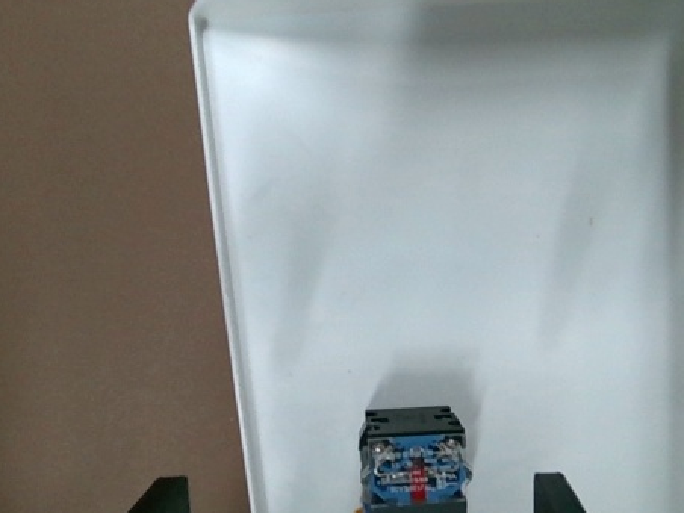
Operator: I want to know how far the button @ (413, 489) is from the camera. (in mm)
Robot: 192 mm.
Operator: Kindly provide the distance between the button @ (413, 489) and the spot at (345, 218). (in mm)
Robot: 96 mm.
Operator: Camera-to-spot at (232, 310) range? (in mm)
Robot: 211 mm.
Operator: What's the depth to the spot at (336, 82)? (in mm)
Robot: 207 mm.
